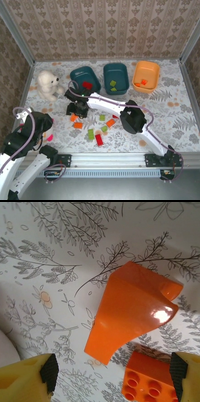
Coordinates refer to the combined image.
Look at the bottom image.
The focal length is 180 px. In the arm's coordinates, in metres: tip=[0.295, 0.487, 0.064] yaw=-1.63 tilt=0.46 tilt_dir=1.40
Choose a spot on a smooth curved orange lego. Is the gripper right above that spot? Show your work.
Smooth curved orange lego: pixel (131, 307)
Spot straight below the gripper: (124, 345)
Offset right in the picture ≈ 0.004 m
Offset up in the picture ≈ 0.025 m
Picture right, in the arm's axes = (cos(yaw), sin(yaw)) = (cos(-1.63), sin(-1.63)) = (-0.059, -0.998)
Picture up, in the arm's axes = (-sin(yaw), cos(yaw)) = (0.998, -0.059)
Move = offset right · picture right + offset up · picture up = 0.004 · (-0.059, -0.998) + 0.025 · (0.998, -0.059) = (0.025, -0.005) m
Goal = tip + move = (0.295, 0.487) + (0.025, -0.005) = (0.320, 0.482) m
Length of the move = √(0.025² + (-0.005)²) = 0.025 m
Lined up (within 0.02 m)? 0.025 ≥ 0.02, so no
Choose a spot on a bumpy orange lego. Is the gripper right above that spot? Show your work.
Bumpy orange lego: pixel (149, 381)
Spot straight below the gripper: (124, 345)
Offset right in the picture ≈ 0.014 m
Offset up in the picture ≈ -0.038 m
Picture right, in the arm's axes = (cos(yaw), sin(yaw)) = (cos(-1.63), sin(-1.63)) = (-0.059, -0.998)
Picture up, in the arm's axes = (-sin(yaw), cos(yaw)) = (0.998, -0.059)
Move = offset right · picture right + offset up · picture up = 0.014 · (-0.059, -0.998) + (-0.038) · (0.998, -0.059) = (-0.039, -0.012) m
Goal = tip + move = (0.295, 0.487) + (-0.039, -0.012) = (0.256, 0.475) m
Length of the move = √((-0.039)² + (-0.012)²) = 0.041 m
Lined up (within 0.02 m)? 0.041 ≥ 0.02, so no
